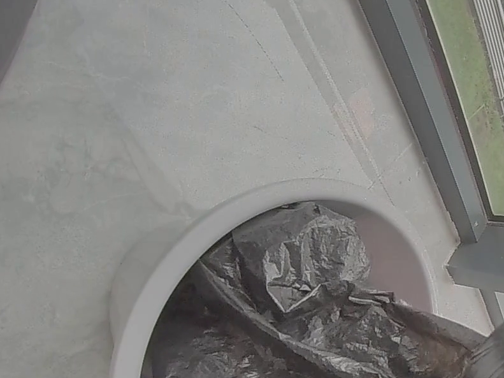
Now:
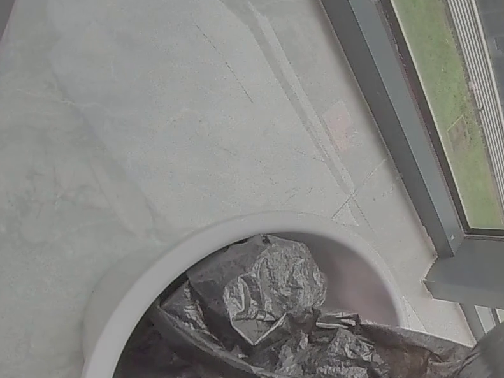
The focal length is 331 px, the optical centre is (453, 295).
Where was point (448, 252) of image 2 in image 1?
[471, 238]
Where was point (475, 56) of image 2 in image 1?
[502, 44]
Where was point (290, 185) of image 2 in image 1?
[317, 165]
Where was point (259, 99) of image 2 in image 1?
[290, 80]
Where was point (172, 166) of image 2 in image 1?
[204, 142]
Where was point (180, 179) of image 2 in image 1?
[211, 154]
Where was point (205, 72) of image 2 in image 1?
[238, 52]
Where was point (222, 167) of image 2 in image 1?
[252, 145]
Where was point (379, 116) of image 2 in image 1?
[405, 102]
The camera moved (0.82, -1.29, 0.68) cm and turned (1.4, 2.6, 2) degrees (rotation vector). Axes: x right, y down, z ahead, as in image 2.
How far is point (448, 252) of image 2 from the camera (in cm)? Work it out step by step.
Same point in image 1: (471, 238)
Lens distortion: small
Without the rotation = (471, 238) rotated by (-1.4, -2.6, -2) degrees = (454, 246)
Disparity in x = 454 - 448 = 6 px, too small to triangulate
Depth: about 72.9 cm
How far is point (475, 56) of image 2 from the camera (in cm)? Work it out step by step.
Same point in image 1: (502, 44)
Lens distortion: too large to triangulate
Depth: about 44.9 cm
